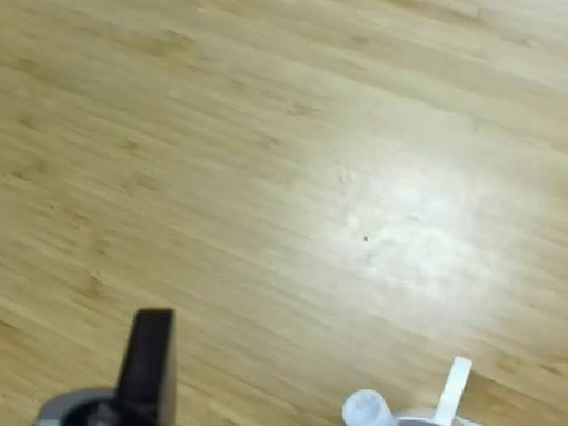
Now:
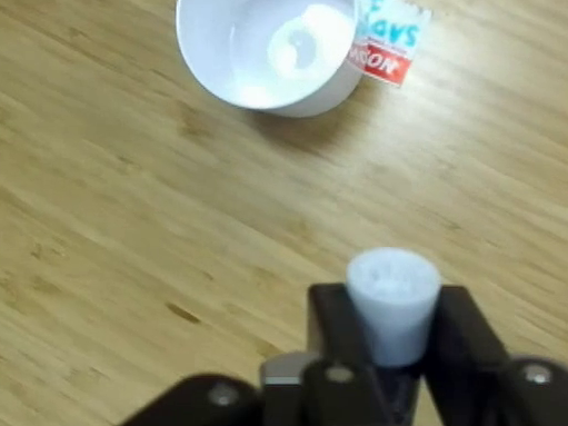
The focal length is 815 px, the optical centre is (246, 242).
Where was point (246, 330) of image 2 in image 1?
out of view
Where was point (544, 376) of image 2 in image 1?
on the gripper
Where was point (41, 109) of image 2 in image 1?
out of view
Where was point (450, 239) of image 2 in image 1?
out of view
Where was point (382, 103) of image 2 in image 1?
out of view
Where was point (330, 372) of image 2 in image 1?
on the gripper
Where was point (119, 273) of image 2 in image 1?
out of view
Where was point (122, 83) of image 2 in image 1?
out of view
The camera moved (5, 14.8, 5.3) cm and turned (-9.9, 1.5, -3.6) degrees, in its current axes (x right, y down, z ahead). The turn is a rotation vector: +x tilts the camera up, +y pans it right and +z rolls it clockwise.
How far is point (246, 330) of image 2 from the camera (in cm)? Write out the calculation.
In image 1: out of view, so can't triangulate
Depth ≈ 41.2 cm
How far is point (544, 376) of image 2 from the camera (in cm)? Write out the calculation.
In image 1: it moves with the camera, so can't triangulate
Depth ≈ 12.7 cm
